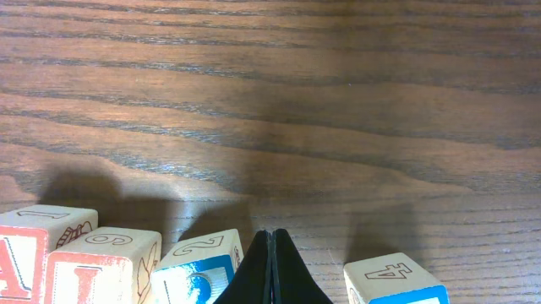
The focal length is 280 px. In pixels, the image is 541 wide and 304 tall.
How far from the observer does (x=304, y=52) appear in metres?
0.126

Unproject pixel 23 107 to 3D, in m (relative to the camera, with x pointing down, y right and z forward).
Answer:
(-0.020, -0.111, 0.123)

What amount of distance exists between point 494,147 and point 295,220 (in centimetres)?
10.0

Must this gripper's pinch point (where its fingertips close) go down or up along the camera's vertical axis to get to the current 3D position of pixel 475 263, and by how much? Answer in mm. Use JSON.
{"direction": "down", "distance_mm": 19}

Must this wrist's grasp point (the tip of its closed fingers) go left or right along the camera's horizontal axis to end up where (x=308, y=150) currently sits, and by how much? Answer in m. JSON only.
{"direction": "right", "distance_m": 0.019}

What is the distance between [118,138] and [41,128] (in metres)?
0.035

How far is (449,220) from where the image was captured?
12.8 centimetres

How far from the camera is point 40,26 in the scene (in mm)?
123

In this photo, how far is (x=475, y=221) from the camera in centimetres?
12.9

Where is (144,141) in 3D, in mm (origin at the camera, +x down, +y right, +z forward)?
(-4, -56, 125)

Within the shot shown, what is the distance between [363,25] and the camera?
0.414ft

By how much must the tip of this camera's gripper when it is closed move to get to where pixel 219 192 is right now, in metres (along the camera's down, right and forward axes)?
(-0.016, -0.022, 0.031)

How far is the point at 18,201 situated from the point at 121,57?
0.081 metres

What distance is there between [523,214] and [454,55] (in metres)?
0.083

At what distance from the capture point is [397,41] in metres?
0.126

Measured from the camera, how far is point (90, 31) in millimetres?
123

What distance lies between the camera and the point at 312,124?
126 mm

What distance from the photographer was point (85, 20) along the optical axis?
12.3cm

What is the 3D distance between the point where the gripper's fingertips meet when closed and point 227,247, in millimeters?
17

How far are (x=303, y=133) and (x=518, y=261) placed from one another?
0.391 feet

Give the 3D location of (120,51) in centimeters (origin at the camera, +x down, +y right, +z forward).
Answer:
(-4.5, -6.7, 12.4)

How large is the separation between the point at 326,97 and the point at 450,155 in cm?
6.4
